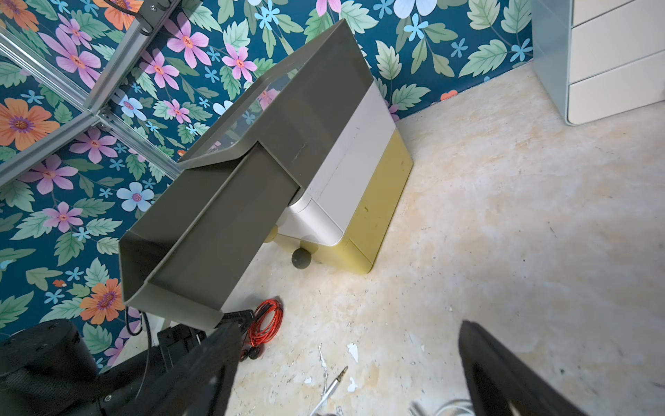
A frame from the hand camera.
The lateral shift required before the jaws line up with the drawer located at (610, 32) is 24.0 centimetres to the right.
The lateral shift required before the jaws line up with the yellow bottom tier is 0.9 centimetres to the right.
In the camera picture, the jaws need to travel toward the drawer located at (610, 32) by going up.
